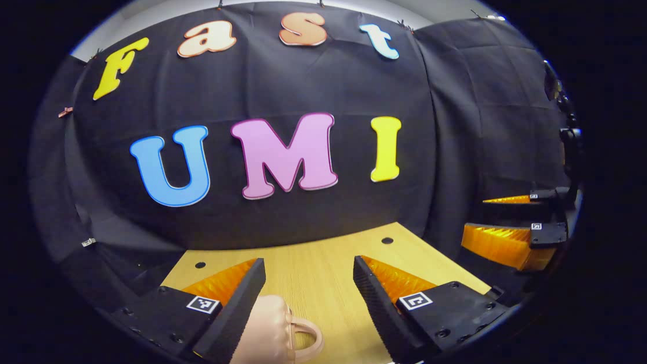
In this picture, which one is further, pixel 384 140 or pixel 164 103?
pixel 384 140

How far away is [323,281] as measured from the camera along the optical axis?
56.5 centimetres

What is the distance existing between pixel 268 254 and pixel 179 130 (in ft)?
2.202

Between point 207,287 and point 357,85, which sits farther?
point 357,85

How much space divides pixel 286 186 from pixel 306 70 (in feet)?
1.639

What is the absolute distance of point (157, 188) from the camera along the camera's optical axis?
502 millimetres

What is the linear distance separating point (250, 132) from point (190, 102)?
27.0 cm

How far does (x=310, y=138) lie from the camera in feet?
2.126

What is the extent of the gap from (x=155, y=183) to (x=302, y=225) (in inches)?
25.03

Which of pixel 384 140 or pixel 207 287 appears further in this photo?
pixel 384 140

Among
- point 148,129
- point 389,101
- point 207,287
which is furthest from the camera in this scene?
point 389,101

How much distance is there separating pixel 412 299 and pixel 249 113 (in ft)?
2.179

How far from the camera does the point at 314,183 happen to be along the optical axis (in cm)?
70.0

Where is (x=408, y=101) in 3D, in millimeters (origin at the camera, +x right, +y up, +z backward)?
(399, 408, -717)

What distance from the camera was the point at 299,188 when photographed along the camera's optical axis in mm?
699

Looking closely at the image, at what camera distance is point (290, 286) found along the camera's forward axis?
544 mm

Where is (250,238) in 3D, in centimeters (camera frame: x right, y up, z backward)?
(-30.4, -27.6, -71.2)

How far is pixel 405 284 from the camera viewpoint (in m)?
0.092

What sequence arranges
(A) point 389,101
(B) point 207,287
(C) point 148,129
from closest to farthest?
(B) point 207,287 < (C) point 148,129 < (A) point 389,101

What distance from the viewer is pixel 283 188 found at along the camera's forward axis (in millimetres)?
674

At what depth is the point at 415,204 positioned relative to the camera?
2.911 feet

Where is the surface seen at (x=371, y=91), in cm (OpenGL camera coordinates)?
(20.2, 40.9, -65.5)

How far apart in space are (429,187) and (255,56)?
1.055m
